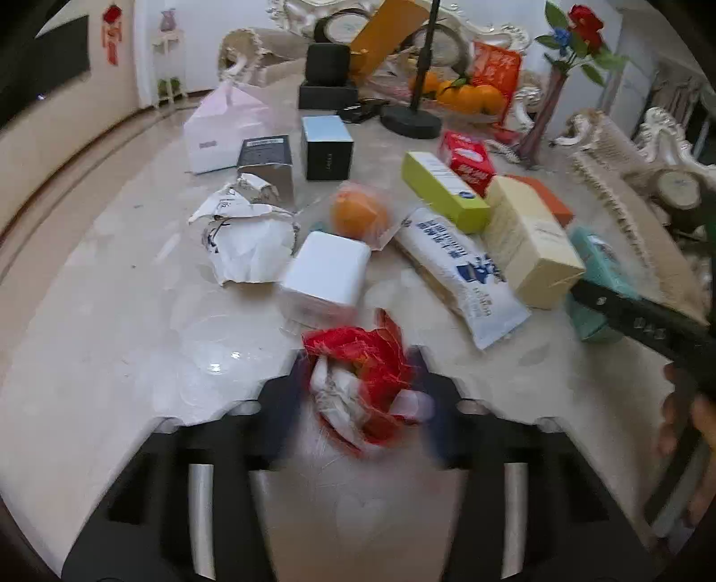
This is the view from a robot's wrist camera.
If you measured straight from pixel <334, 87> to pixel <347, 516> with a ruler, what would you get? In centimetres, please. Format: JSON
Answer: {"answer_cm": 49.3}
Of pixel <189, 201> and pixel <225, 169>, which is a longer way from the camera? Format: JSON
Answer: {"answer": "pixel <225, 169>"}
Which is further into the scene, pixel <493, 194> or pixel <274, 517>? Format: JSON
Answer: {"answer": "pixel <493, 194>"}
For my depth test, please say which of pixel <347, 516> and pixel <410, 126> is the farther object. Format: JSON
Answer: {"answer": "pixel <410, 126>"}
